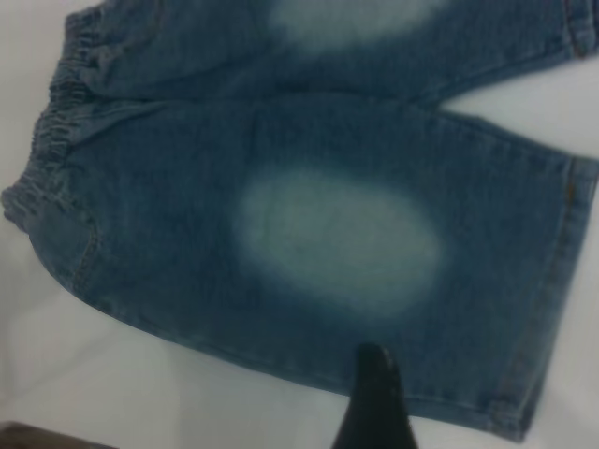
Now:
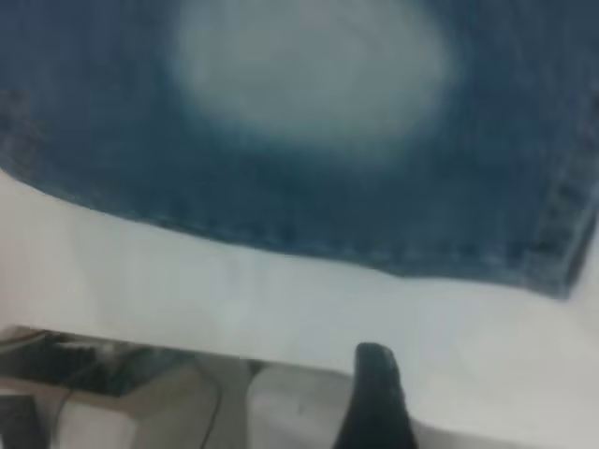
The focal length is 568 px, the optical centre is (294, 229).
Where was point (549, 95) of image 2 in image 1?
[511, 287]
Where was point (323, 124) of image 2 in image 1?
[344, 284]
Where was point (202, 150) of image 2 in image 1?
[243, 290]
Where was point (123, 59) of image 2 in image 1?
[192, 214]
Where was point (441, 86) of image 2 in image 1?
[435, 269]
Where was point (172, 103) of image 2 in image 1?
[225, 252]
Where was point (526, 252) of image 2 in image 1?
[491, 400]
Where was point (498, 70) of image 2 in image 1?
[476, 265]
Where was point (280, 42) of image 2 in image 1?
[319, 221]
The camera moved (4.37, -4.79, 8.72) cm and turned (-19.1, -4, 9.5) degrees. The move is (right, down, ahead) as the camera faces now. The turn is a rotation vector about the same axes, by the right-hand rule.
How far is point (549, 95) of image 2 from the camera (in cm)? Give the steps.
Match in image 1: (511, 287)
Lens distortion: small
Without the rotation = (511, 287) rotated by (19.1, 4, -9.5) degrees = (557, 51)
Shift in y = 51 - 95 = -44 px
Pixels from centre = 51 - 229 = -178 px
Depth = (focal length · move down - pixels from centre · move ahead) / shift = (568 · (-4.79) - (-178) · 8.72) / (-44) = (-2720.72 - (-1552.16)) / (-44) = -1168.56 / (-44) = 26.6 cm
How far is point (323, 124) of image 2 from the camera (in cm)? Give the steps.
Match in image 1: (344, 284)
Lens distortion: small
Without the rotation = (344, 284) rotated by (19.1, 4, -9.5) degrees = (379, 79)
Shift in x = 379 - 323 = 56 px
Pixels from centre = 379 - 294 = 85 px
Depth = (focal length · move right - pixels from centre · move ahead) / shift = (568 · 4.37 - 85 · 8.72) / 56 = (2482.16 - 741.2) / 56 = 1740.96 / 56 = 31.1 cm
